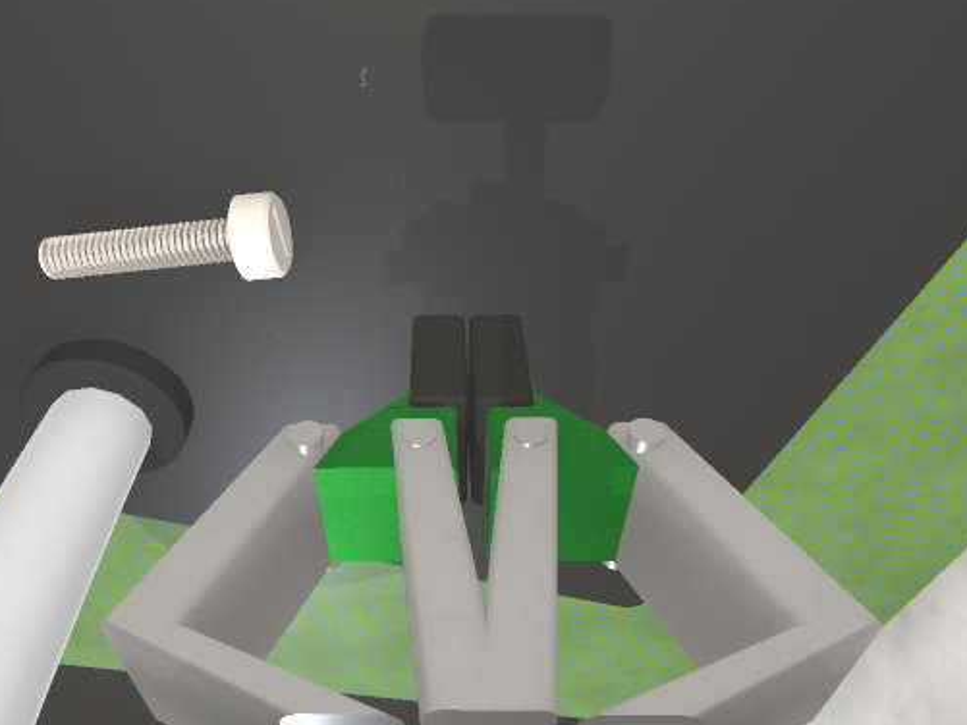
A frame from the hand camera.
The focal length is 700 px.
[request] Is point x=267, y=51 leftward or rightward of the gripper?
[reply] left
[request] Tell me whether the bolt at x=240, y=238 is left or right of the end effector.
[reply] left
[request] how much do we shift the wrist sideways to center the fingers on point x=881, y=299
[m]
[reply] right by 0.22 metres
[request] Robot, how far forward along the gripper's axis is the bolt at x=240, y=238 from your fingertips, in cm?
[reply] 16 centimetres
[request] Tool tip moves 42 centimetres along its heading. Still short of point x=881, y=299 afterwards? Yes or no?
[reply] no
